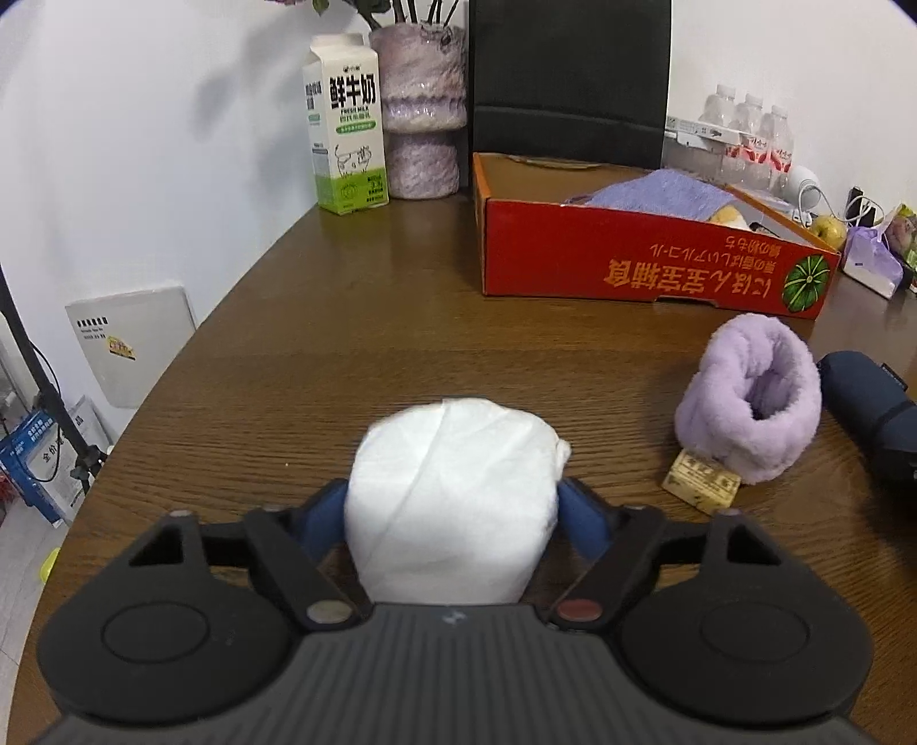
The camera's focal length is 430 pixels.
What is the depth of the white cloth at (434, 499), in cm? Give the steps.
True size ≈ 6.8 cm
Edges: (346, 496), (556, 505)
Size in the image = √((556 − 346)² + (505 − 496)²) = 210 px
Distance from the camera = focal length × true size ÷ size in the image = 430 × 6.8 ÷ 210 = 13.9 cm
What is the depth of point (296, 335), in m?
0.268
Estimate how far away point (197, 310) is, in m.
0.759
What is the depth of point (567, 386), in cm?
22.3
